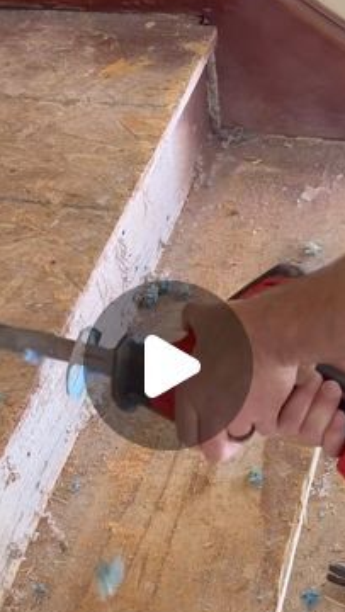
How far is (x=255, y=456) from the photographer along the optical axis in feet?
3.83

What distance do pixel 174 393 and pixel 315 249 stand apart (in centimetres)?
50

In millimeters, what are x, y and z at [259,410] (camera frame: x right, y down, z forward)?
(98, 119, 991)

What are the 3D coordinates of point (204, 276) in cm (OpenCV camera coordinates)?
(5, -5, 136)

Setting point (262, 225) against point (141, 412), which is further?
point (262, 225)

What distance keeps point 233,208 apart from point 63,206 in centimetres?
36

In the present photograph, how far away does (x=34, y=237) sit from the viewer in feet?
3.90

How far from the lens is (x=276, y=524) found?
109 cm

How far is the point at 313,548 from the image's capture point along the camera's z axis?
1.19m

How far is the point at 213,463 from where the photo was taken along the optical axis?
44.9 inches

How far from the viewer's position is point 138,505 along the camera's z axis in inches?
43.8

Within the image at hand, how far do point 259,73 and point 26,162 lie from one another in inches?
17.7

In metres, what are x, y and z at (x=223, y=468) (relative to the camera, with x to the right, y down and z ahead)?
(0.07, 0.21, 1.15)

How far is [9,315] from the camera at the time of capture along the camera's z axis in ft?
3.54

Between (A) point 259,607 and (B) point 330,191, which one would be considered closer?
(A) point 259,607

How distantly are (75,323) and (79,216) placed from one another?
18 cm

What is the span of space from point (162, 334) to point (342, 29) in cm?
63

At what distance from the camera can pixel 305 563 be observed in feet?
3.83

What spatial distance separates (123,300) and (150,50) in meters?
0.45

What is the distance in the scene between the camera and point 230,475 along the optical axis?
115 centimetres

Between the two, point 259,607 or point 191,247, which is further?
point 191,247
